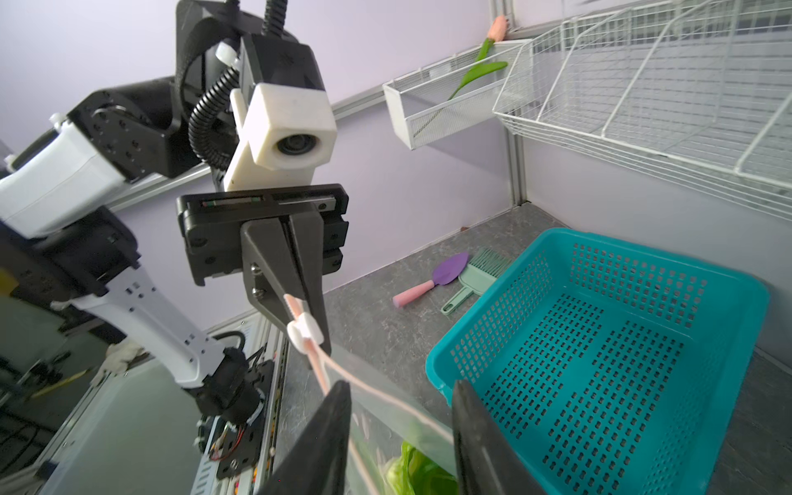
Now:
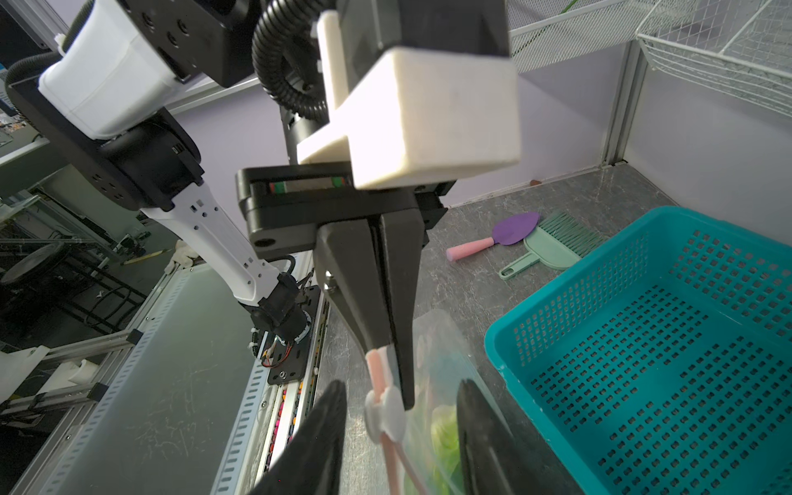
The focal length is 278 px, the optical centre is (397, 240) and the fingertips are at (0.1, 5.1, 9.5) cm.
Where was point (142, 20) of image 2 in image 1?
[104, 146]
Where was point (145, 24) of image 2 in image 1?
[106, 148]
